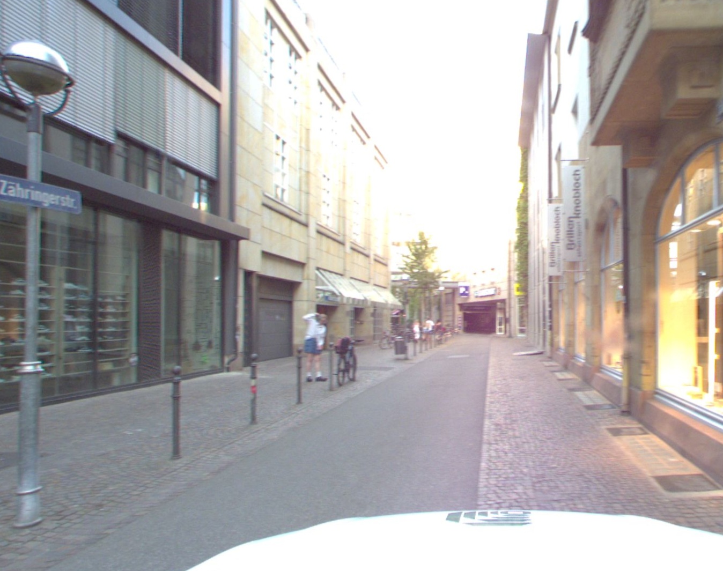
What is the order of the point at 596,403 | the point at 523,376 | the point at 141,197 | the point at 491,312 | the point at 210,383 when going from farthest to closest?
the point at 491,312
the point at 210,383
the point at 523,376
the point at 141,197
the point at 596,403

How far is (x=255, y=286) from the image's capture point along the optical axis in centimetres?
1850

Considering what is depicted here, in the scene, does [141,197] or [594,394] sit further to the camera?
[141,197]

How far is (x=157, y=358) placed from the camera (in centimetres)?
1343

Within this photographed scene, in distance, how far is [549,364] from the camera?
617 inches

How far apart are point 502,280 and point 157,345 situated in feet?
112

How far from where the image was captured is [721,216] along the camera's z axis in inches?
192

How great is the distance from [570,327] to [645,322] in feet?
25.6

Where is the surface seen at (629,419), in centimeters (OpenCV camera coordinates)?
(379, 188, 668)

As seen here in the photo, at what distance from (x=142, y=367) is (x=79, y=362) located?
55.0 inches

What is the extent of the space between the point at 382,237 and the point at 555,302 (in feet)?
68.0

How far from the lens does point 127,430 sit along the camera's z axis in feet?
26.8

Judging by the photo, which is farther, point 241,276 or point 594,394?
point 241,276

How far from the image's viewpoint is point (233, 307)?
54.0 ft

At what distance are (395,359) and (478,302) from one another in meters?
31.3

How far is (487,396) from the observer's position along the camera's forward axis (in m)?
9.94

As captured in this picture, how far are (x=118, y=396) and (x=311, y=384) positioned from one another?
3.83 metres

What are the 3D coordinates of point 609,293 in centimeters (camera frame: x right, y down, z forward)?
(531, 15, 1037)

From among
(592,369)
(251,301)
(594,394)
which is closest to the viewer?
(594,394)

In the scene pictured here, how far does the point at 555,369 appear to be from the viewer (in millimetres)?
14089

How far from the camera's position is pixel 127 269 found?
43.1ft

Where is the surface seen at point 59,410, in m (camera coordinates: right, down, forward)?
(-4.94, 2.14, 10.17)
